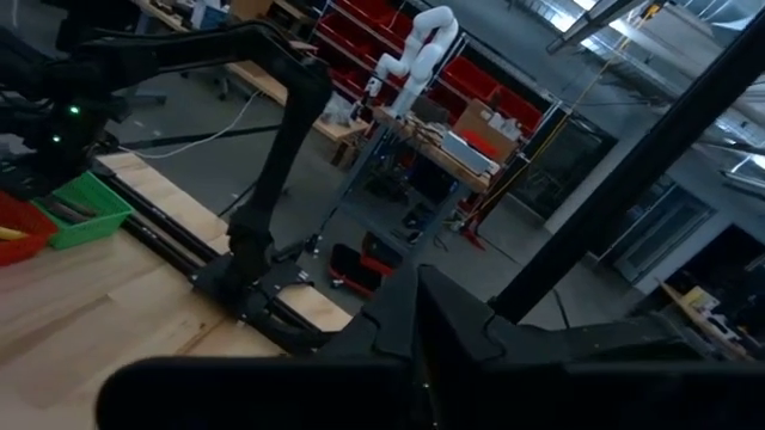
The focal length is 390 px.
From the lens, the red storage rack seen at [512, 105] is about 377.3 cm away.
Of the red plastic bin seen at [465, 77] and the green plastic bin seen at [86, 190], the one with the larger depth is the red plastic bin.
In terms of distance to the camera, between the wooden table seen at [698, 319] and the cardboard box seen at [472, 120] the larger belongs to the wooden table.
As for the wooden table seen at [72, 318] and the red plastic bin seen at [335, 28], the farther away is the red plastic bin.
